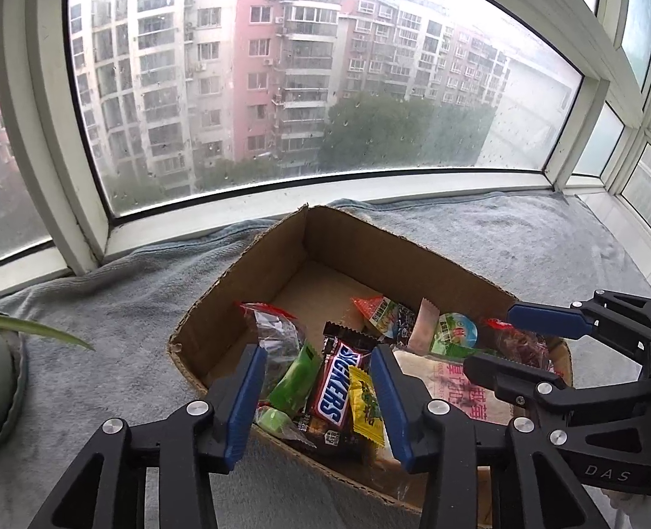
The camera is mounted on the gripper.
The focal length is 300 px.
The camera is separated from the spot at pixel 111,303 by 22.0 cm.
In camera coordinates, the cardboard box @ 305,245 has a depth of 26.7 cm.
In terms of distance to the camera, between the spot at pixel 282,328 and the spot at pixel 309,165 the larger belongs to the spot at pixel 309,165.
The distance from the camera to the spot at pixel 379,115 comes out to 31.8 cm.
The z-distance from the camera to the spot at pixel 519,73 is 32.3 cm.
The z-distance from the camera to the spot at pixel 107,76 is 16.2 cm.
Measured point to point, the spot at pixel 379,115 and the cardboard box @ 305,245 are 18.8 cm apart.
